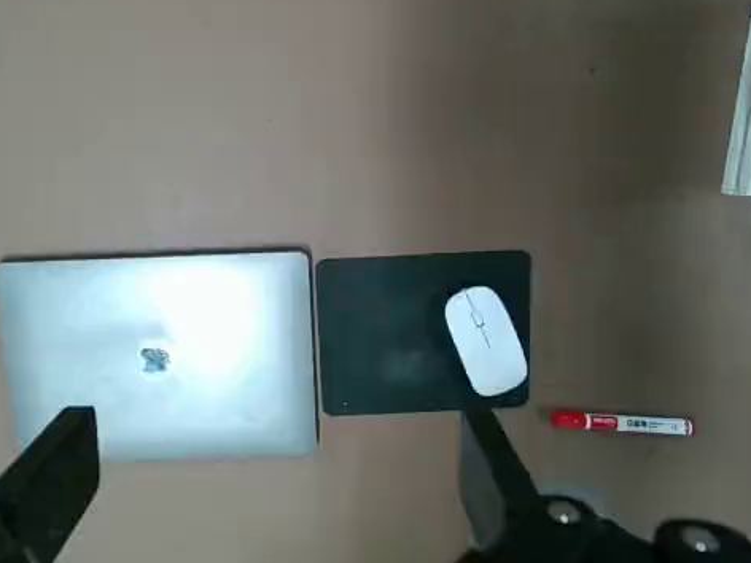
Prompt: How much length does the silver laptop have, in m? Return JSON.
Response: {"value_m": 0.304}

